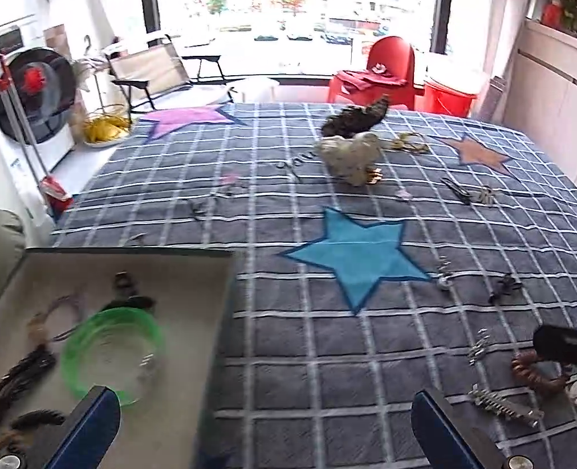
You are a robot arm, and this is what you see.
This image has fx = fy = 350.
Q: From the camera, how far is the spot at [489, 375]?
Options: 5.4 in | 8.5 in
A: 8.5 in
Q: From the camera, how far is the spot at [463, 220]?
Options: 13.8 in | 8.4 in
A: 13.8 in
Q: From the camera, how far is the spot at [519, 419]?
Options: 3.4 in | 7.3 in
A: 7.3 in
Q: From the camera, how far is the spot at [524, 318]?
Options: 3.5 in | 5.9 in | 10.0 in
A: 10.0 in
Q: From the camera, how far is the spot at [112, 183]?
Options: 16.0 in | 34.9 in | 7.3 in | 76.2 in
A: 16.0 in
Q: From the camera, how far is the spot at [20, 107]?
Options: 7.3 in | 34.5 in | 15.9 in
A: 34.5 in
